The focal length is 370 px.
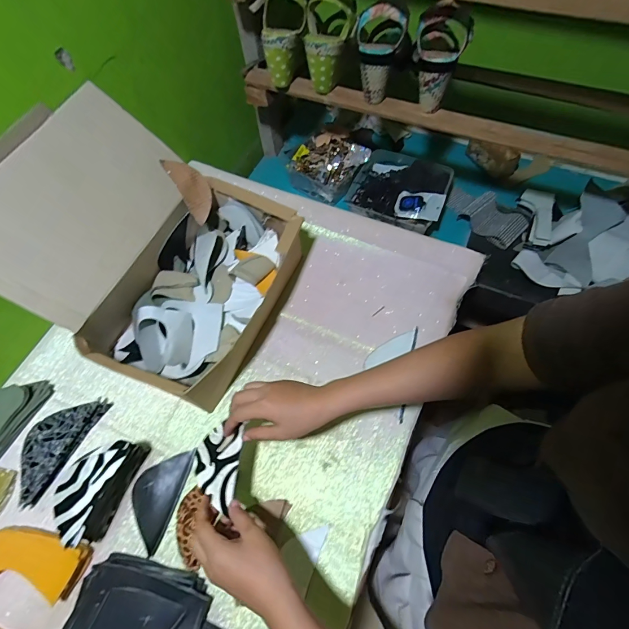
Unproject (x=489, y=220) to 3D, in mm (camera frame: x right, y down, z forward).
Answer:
(376, -202, 786)

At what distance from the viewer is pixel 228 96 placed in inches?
32.11

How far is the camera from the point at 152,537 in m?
0.476

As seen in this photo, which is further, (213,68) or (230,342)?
(213,68)

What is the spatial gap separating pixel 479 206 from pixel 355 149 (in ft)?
0.996

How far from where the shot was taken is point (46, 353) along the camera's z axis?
1.940ft

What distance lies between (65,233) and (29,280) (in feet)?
0.276

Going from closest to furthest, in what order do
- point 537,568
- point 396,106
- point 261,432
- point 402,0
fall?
point 537,568
point 261,432
point 402,0
point 396,106

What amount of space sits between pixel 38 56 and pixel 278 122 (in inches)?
26.50

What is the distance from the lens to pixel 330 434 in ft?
1.737

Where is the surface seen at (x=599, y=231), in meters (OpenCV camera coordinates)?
(0.548, -0.160, 0.705)

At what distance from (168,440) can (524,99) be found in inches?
35.03

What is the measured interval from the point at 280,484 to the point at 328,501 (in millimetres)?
68

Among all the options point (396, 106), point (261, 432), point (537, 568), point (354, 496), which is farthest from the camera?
point (396, 106)

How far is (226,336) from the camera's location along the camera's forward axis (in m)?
0.555

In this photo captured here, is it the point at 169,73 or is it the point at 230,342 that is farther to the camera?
the point at 169,73

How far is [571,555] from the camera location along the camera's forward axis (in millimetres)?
205

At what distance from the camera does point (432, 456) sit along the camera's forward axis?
1.736 ft

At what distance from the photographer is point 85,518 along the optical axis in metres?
0.431

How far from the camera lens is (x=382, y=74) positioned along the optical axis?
2.005 ft

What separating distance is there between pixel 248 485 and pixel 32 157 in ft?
1.718

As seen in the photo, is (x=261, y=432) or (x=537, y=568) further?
(x=261, y=432)

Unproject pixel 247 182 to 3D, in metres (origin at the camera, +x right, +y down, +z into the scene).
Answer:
(-0.134, -0.264, 0.732)
